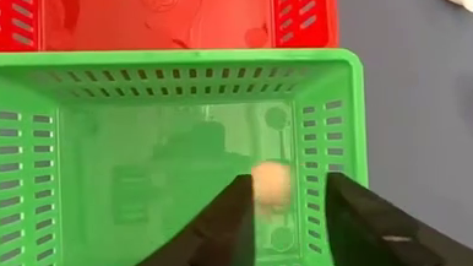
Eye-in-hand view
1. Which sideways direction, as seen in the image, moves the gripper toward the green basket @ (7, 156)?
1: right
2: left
2
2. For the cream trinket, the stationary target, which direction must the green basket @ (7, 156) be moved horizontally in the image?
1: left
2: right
2
